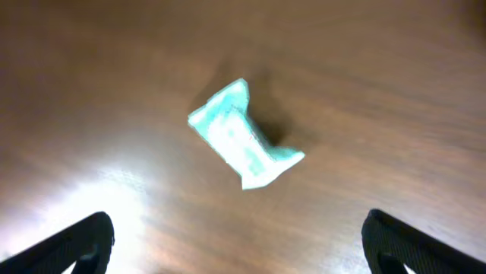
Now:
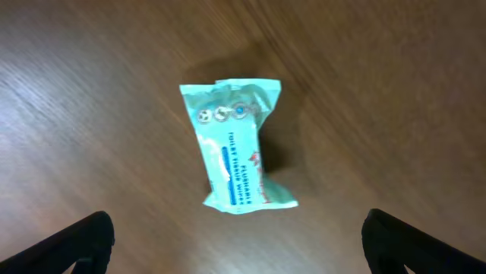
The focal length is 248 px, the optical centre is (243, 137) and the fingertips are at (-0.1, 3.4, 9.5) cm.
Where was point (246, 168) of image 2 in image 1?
[250, 147]
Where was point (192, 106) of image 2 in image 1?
[200, 128]
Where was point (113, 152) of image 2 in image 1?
[172, 184]
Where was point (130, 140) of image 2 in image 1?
[178, 171]
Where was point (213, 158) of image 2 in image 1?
[228, 154]
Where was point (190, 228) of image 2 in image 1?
[245, 212]
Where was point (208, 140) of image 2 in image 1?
[220, 144]
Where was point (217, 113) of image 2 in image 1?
[215, 122]
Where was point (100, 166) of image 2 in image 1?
[168, 197]
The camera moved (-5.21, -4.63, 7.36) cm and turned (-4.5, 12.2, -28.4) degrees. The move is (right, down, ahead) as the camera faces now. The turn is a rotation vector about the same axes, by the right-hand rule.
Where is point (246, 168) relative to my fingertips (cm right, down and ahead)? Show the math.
Same point in image 1: (250, 147)
Lens distortion: small
Corrected for the turn = (250, 147) rotated by (4.5, -12.2, 28.4) degrees = (198, 117)
Parallax in y = 117 - 168 = -51 px
Pixels from centre = 117 - 137 = -20 px
Depth = (focal length · move down - pixels from centre · move ahead) / parallax = (248 · (-4.63) - (-20) · 7.36) / (-51) = (-1148.24 - (-147.2)) / (-51) = -1001.04 / (-51) = 19.6 cm
Right of the camera = (x - centre x) · depth / focal length = (246 - 243) · 19.6 / 248 = 0.2 cm
Down from the camera = (y - centre y) · depth / focal length = (168 - 137) · 19.6 / 248 = 2.5 cm
From the fingertips = (right, down, depth) - fingertips = (0.2, 2.5, 19.6) - (-0.1, 3.4, 9.5) = (0.3, -0.9, 10.1) cm
Between the fingers? no
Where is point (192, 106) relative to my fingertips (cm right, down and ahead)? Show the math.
Same point in image 1: (200, 128)
Lens distortion: small
Corrected for the turn = (200, 128) rotated by (4.5, -12.2, 28.4) degrees = (160, 74)
Parallax in x = 160 - 192 = -32 px
Pixels from centre = 160 - 243 = -83 px
Depth = (focal length · move right - pixels from centre · move ahead) / parallax = (248 · (-5.21) - (-83) · 7.36) / (-32) = (-1292.08 - (-610.88)) / (-32) = -681.2 / (-32) = 21.3 cm
Right of the camera = (x - centre x) · depth / focal length = (192 - 243) · 21.3 / 248 = -4.4 cm
Down from the camera = (y - centre y) · depth / focal length = (106 - 137) · 21.3 / 248 = -2.7 cm
From the fingertips = (right, down, depth) - fingertips = (-4.4, -2.7, 21.3) - (-0.1, 3.4, 9.5) = (-4.3, -6.1, 11.8) cm
Between the fingers? no
